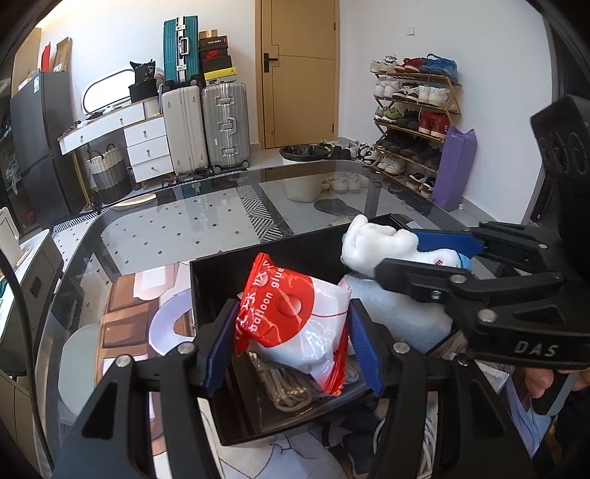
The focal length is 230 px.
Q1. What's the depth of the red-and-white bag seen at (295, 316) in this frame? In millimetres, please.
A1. 104 millimetres

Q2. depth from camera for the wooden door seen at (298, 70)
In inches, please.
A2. 72.0 inches

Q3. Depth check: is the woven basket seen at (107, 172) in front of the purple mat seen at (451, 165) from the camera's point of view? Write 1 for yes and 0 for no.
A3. 0

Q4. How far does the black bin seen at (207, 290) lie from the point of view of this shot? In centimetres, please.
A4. 15.5 centimetres

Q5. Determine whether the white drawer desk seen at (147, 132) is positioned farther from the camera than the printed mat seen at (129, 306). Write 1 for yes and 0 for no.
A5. 1

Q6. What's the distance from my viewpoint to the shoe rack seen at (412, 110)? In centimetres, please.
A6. 130.6 centimetres

